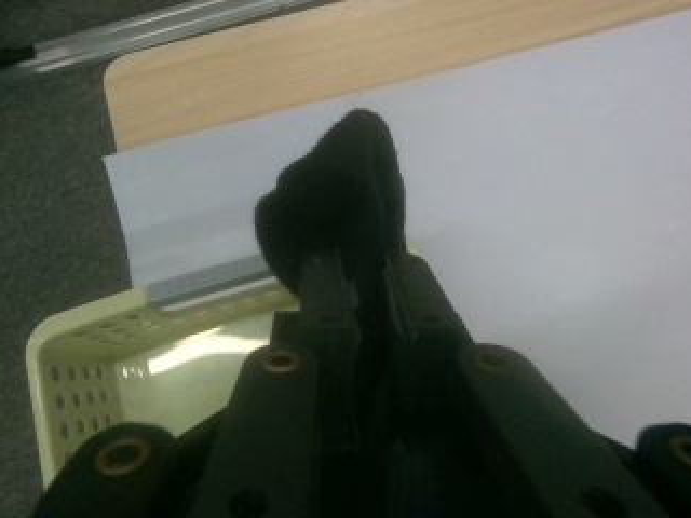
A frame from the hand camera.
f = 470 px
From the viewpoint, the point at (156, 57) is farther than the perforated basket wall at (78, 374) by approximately 12.5 cm.
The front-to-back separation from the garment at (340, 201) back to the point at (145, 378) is 19.5 cm.
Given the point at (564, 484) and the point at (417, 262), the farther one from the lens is the point at (417, 262).
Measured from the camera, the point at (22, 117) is 110.7 cm away.
